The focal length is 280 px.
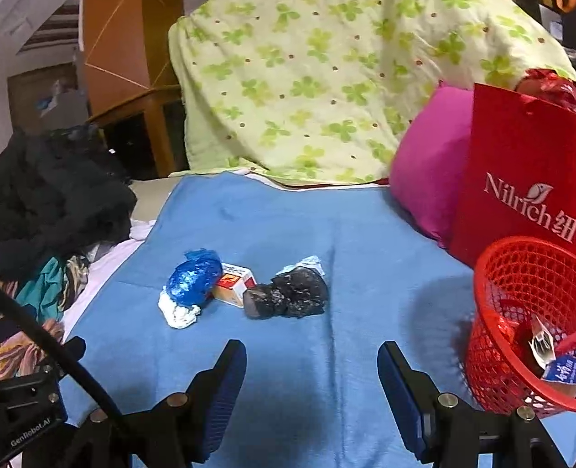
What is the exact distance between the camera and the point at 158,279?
20.75 inches

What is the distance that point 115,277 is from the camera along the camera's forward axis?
1.814 feet

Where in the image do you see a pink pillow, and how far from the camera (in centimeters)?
[428, 177], 51.5 centimeters

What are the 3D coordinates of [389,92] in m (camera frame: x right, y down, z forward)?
(0.351, -0.522, 0.874)

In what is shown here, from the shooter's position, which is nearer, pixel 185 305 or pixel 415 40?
pixel 185 305

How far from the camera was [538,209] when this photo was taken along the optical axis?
262 millimetres

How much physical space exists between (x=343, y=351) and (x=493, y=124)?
0.382 m

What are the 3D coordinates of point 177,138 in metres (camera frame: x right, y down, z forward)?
(-0.482, -0.423, 1.106)

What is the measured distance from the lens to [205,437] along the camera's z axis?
0.061 meters

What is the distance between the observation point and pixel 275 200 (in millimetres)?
786

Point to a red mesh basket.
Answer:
(547,323)

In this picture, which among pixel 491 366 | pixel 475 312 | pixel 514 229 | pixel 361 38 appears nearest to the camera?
pixel 491 366

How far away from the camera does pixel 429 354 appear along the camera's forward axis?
300 millimetres

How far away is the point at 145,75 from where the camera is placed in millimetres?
871

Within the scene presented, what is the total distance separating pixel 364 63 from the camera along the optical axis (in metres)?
0.891

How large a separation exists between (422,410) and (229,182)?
2.650 feet

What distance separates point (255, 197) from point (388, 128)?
22.07 inches

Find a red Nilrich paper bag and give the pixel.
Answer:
[556, 195]

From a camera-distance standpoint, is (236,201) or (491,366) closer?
(491,366)

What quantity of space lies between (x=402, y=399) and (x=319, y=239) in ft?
1.660
